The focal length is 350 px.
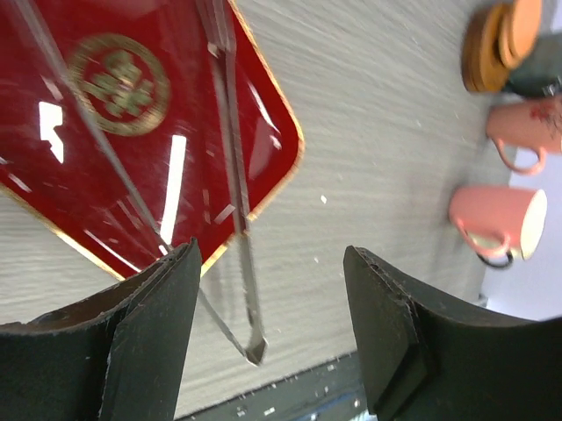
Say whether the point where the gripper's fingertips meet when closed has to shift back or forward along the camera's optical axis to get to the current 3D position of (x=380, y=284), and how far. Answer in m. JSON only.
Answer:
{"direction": "back", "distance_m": 0.050}

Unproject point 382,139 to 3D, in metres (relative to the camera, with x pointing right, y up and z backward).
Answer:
(0.110, 0.080, -0.377)

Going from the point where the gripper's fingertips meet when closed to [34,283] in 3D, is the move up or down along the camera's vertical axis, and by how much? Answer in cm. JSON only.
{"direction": "down", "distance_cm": 2.3}

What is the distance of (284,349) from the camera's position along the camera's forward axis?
350 millimetres

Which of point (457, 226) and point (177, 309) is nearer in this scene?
point (177, 309)

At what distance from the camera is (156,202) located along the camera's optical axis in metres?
0.23

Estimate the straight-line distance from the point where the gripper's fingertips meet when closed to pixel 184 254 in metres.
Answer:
0.04

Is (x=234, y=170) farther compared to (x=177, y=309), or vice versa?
(x=234, y=170)

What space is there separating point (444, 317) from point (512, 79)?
1.903ft

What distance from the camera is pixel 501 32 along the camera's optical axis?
1.440ft

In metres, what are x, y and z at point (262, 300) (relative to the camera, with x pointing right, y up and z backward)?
(-0.018, -0.080, -0.315)

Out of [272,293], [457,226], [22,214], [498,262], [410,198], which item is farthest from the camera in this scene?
[498,262]

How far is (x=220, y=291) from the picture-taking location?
0.28m

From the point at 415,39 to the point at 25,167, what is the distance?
1.256 ft

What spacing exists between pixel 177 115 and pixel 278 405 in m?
0.31

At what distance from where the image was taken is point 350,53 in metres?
0.32

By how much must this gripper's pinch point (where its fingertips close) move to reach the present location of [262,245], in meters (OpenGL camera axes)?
(-0.014, -0.010, -0.152)

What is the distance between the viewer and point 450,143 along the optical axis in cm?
48.1

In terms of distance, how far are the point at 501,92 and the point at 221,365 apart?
1.845ft

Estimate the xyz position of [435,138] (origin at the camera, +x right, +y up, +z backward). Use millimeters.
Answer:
(203, 98, -451)

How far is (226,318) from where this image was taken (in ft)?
0.96

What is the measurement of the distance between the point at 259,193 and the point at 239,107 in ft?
0.21

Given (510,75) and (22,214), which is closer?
(22,214)

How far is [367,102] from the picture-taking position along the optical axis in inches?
13.71

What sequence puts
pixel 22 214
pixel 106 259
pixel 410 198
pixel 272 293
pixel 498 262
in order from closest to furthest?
1. pixel 22 214
2. pixel 106 259
3. pixel 272 293
4. pixel 410 198
5. pixel 498 262

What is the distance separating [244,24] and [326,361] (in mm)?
355

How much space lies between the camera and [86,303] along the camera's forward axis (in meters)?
0.08
